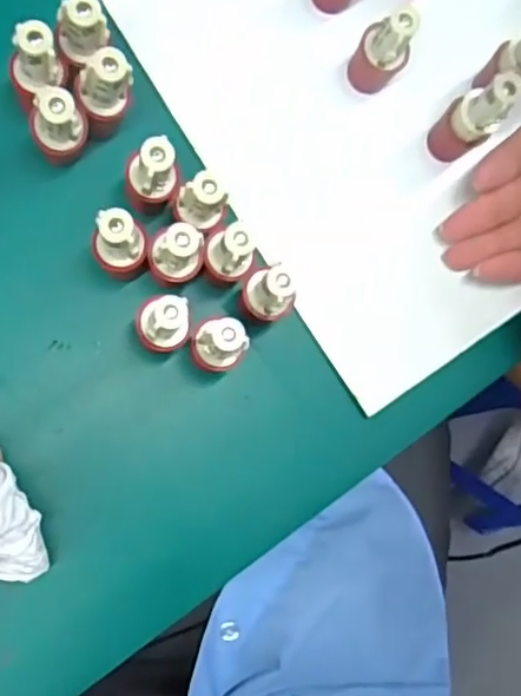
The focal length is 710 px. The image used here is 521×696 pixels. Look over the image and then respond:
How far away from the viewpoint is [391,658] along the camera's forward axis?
1.374ft

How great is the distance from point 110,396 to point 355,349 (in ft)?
0.390

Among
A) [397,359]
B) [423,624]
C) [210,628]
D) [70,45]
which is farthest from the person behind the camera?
[423,624]

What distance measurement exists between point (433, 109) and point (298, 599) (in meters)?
0.269

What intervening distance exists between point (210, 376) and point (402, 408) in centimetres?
9.4

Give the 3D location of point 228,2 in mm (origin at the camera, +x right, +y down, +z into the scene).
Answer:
(-17, -161, 370)

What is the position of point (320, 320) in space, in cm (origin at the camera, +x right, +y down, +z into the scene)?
(2.8, -1.1, 35.1)

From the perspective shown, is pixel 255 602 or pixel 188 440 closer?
pixel 188 440

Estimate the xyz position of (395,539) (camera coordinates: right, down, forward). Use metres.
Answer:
(0.085, 0.122, 0.447)

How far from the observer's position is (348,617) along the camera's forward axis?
0.411m

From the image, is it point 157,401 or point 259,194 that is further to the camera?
point 259,194

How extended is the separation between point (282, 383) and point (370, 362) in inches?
1.81

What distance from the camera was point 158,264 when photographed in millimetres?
316

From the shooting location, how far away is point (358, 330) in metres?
0.355

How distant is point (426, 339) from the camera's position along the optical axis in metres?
0.362

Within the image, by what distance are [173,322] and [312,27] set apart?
176 mm

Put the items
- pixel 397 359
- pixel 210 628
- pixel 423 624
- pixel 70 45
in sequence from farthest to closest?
pixel 423 624
pixel 210 628
pixel 397 359
pixel 70 45

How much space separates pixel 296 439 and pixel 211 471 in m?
0.043

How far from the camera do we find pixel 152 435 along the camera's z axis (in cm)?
32.8

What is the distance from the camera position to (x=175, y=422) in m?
0.330

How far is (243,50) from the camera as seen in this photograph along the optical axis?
14.61 inches

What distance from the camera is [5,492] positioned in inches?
9.89

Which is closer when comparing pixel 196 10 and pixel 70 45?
pixel 70 45
